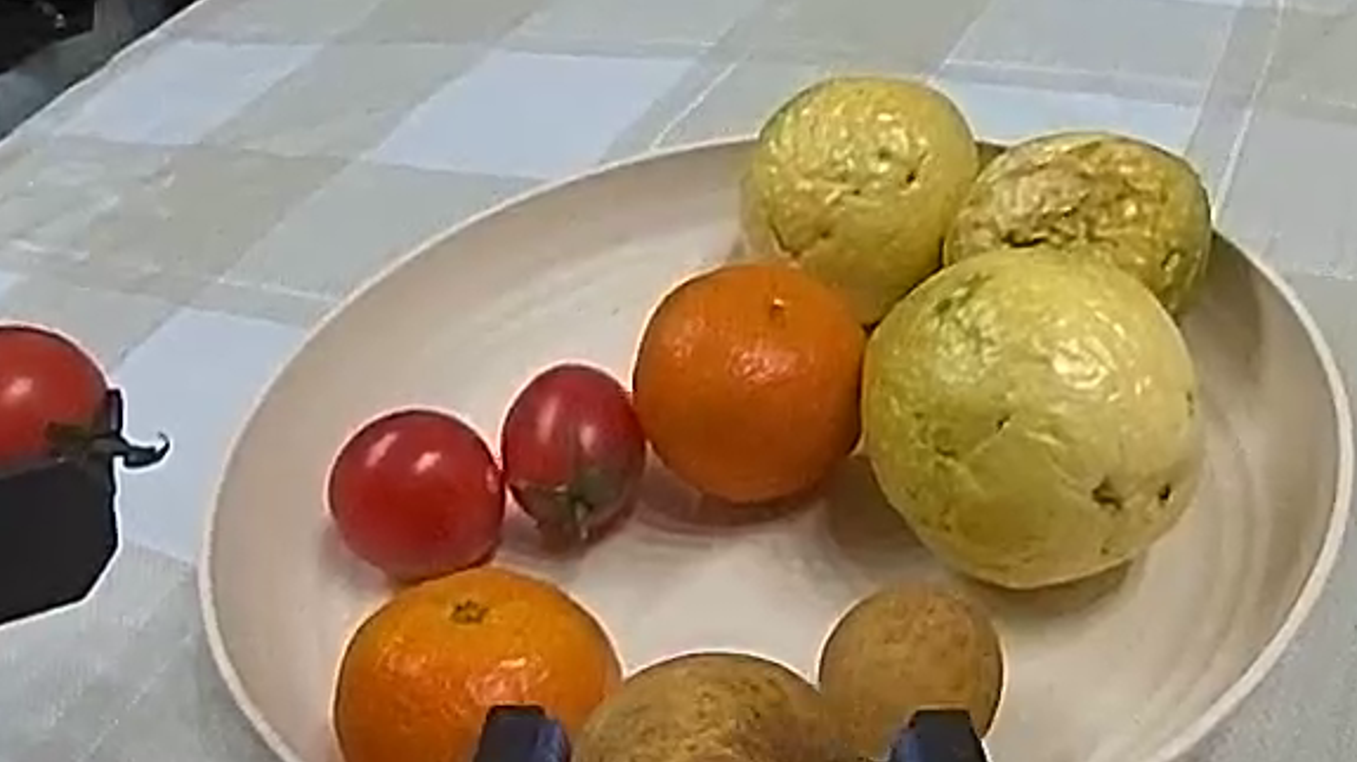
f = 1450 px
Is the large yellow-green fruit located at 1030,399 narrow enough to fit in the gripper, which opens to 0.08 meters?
yes
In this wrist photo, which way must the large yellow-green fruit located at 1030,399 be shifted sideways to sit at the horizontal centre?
left
